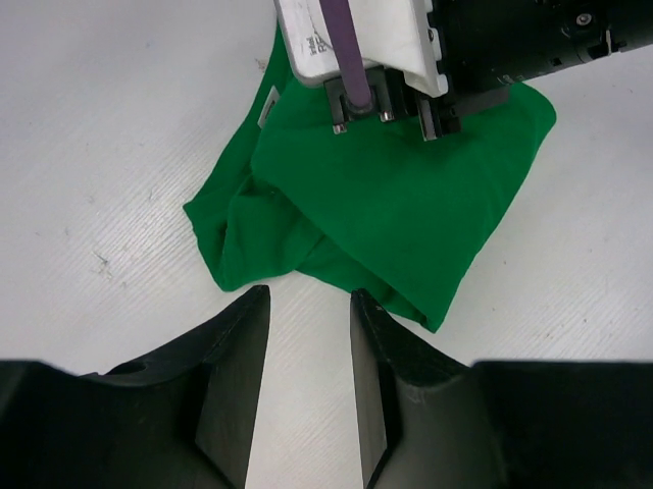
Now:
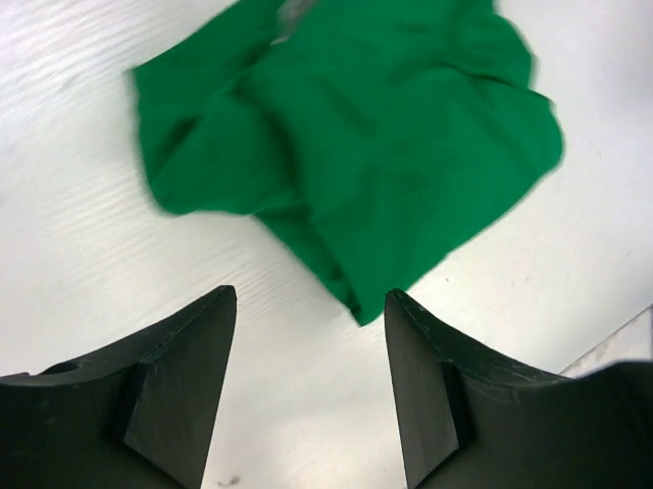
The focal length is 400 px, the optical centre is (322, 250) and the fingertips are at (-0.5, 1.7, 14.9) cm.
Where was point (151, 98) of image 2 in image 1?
[198, 220]
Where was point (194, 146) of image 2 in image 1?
[230, 237]
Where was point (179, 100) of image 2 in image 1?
[216, 213]
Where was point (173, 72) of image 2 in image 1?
[208, 197]
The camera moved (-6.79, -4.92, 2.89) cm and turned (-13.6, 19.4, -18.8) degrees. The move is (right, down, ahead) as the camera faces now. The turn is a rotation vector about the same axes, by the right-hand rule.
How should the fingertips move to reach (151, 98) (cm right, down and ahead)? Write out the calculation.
Same point in image 1: (198, 220)
Lens distortion: small
Without the rotation = (198, 220) rotated by (13.6, -19.4, 18.8) degrees = (52, 30)
Shift in x = 52 - 151 = -99 px
Pixels from centre = 52 - 322 = -270 px
Depth = (focal length × move right - pixels from centre × move ahead) / shift = (400 × (-6.79) - (-270) × 2.89) / (-99) = (-2716 - (-780.3)) / (-99) = -1935.7 / (-99) = 19.6 cm
Right of the camera ≈ -8.5 cm
Down from the camera ≈ -7.6 cm
From the fingertips = (right, down, depth) - fingertips = (-8.5, -7.6, 19.6) - (-0.5, 1.7, 14.9) = (-8.0, -9.3, 4.7) cm
Would the fingertips close on that exact spot? no
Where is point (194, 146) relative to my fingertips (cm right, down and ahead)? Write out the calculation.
Same point in image 1: (230, 237)
Lens distortion: small
Without the rotation = (230, 237) rotated by (13.6, -19.4, 18.8) degrees = (91, 69)
Shift in x = 91 - 194 = -103 px
Pixels from centre = 91 - 322 = -231 px
Depth = (focal length × move right - pixels from centre × move ahead) / shift = (400 × (-6.79) - (-231) × 2.89) / (-103) = (-2716 - (-667.59)) / (-103) = -2048.41 / (-103) = 19.9 cm
Right of the camera = (x - centre x) × depth / focal length = (194 - 322) × 19.9 / 400 = -6.4 cm
Down from the camera = (y - centre y) × depth / focal length = (146 - 250) × 19.9 / 400 = -5.2 cm
From the fingertips = (right, down, depth) - fingertips = (-6.4, -5.2, 19.9) - (-0.5, 1.7, 14.9) = (-5.9, -6.9, 5.0) cm
Would the fingertips close on that exact spot? no
